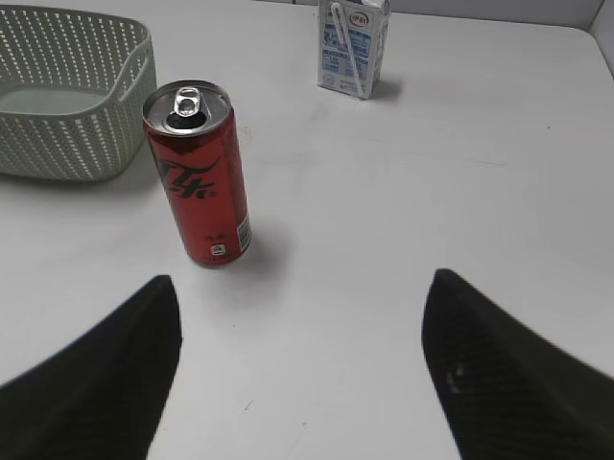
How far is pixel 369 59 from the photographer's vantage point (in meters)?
0.47

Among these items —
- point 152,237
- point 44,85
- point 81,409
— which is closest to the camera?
point 81,409

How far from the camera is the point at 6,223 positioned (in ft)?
1.31

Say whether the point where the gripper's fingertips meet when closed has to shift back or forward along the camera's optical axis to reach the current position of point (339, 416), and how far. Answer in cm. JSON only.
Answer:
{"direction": "forward", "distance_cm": 17.8}

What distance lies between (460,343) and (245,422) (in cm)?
23.5

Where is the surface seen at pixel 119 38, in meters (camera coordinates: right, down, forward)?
(-0.176, -0.162, 0.441)

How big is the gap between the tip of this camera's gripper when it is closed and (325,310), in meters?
0.23

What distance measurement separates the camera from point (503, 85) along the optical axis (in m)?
0.52

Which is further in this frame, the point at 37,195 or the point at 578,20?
the point at 578,20

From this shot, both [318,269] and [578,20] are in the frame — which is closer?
[318,269]

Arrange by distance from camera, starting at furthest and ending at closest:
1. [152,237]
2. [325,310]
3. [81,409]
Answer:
1. [152,237]
2. [325,310]
3. [81,409]

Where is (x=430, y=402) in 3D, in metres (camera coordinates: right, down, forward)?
(0.078, 0.122, 0.304)

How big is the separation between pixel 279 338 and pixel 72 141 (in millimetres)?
220

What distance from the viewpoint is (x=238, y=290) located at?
35.7 centimetres

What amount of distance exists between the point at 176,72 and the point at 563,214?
42.5 cm

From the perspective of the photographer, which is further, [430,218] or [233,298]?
[430,218]

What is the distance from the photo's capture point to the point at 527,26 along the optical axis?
1.980ft

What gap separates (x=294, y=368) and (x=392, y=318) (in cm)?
8.0

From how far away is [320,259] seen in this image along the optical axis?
37.6 centimetres

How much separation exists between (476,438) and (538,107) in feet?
1.58

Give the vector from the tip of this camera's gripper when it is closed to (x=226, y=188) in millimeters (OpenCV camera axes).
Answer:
(-53, -42, 191)

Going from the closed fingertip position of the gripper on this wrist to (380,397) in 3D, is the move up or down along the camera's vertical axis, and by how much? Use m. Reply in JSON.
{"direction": "down", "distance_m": 0.094}

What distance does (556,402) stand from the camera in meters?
0.07

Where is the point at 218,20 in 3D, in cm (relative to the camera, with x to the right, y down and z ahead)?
(-11.8, -24.9, 61.3)

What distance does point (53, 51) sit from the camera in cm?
46.9

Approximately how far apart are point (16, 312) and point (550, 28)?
65.3cm

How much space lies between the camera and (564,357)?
0.08 metres
